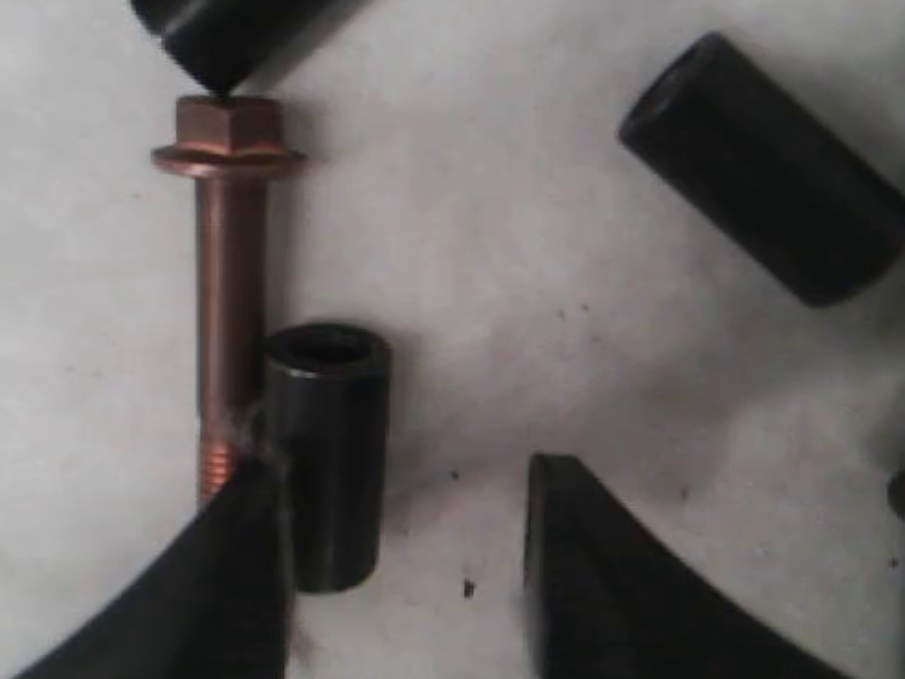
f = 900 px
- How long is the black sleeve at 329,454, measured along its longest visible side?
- 3.7 cm.
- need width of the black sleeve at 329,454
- 1.4 cm.
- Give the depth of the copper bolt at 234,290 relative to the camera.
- 12.5 cm.
